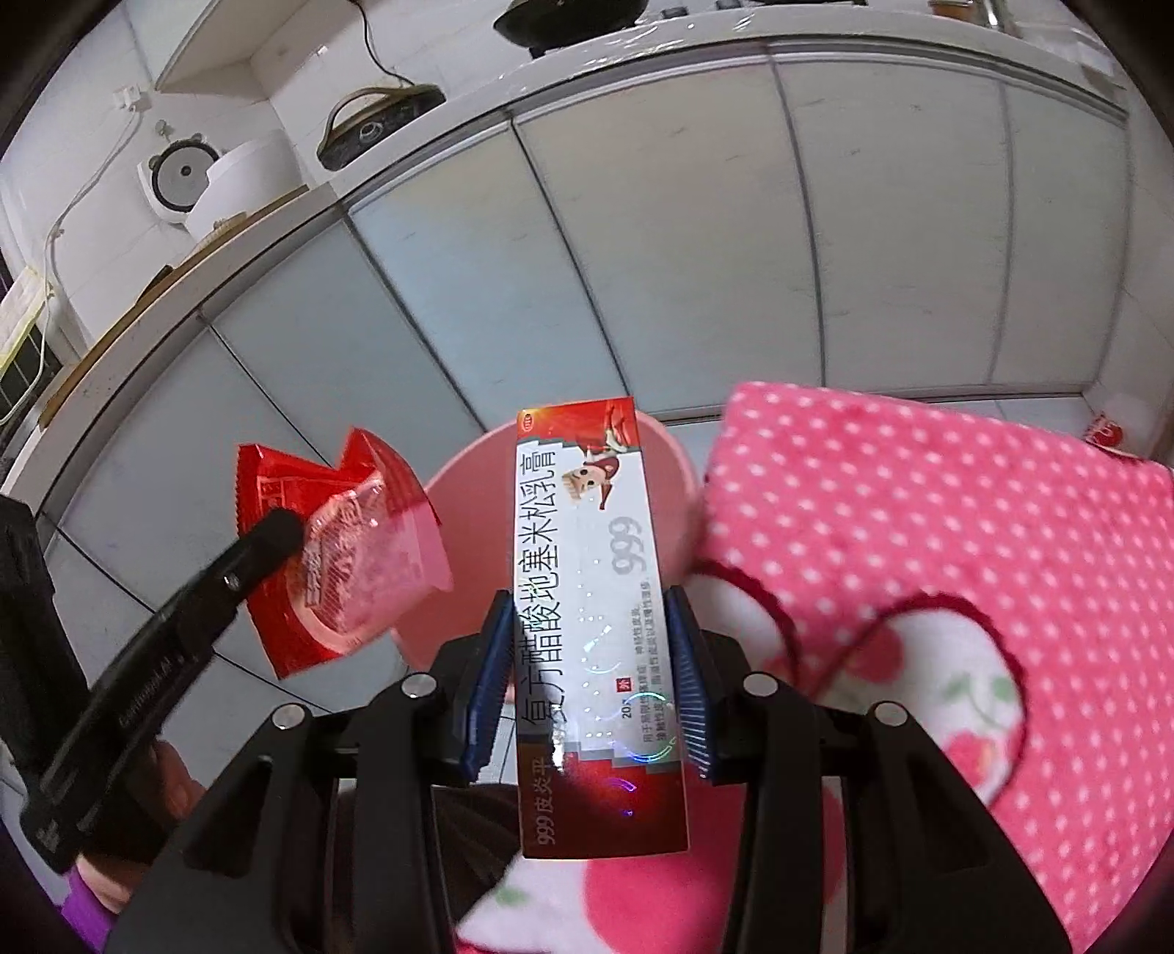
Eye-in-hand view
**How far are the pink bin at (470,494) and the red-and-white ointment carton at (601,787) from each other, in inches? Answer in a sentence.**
In the real scene, the pink bin at (470,494) and the red-and-white ointment carton at (601,787) are separated by 11.8in, point to point.

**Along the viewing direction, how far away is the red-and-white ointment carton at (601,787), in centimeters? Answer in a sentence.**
From the viewpoint of this photo, the red-and-white ointment carton at (601,787) is 8.7cm away.

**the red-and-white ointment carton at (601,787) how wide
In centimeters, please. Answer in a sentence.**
The real-world width of the red-and-white ointment carton at (601,787) is close to 3.6cm.

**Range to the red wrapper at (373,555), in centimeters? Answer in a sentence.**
The camera sees the red wrapper at (373,555) at a depth of 14.8cm.

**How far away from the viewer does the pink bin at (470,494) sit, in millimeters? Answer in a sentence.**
The range from the camera to the pink bin at (470,494) is 364mm.

